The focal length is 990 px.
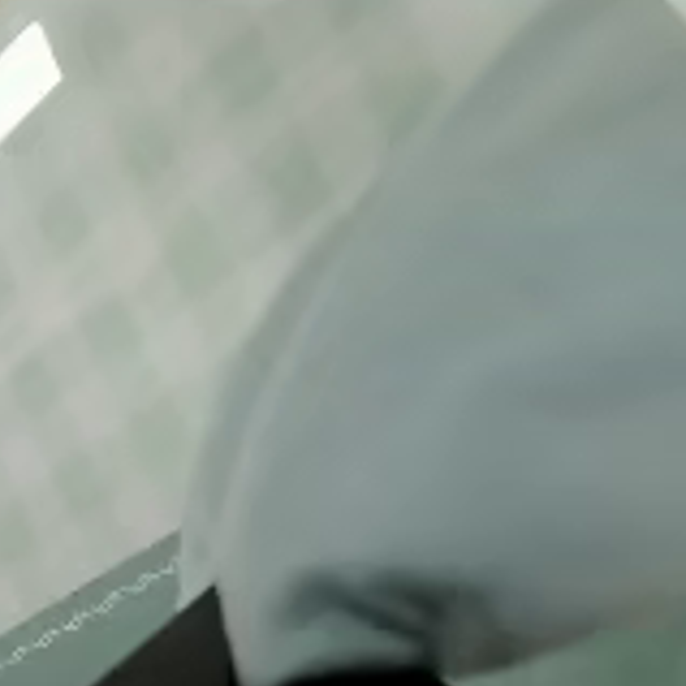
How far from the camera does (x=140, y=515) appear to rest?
2.119 feet

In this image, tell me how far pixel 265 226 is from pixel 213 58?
10.6 centimetres

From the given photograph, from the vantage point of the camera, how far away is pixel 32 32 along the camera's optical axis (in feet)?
2.153

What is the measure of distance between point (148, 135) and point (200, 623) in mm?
507

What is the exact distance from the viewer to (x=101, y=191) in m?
0.642

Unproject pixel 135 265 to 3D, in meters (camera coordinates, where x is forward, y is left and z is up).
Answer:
(0.637, 0.134, 0.051)

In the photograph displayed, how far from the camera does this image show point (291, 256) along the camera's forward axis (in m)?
0.590

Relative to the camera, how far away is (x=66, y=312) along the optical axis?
66.0cm

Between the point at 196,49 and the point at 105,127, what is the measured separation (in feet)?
0.263

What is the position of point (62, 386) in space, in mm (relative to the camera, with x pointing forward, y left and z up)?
(665, 192, -29)

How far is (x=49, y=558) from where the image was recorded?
2.231 feet

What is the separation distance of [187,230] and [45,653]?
1.049ft

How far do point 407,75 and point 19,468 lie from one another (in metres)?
0.377

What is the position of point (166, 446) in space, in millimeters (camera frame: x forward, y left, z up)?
(635, 115, -67)

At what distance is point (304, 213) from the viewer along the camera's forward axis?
1.922 ft

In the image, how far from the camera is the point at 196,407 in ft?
2.044

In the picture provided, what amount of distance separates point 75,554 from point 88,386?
120 millimetres

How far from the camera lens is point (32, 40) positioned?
25.84 inches
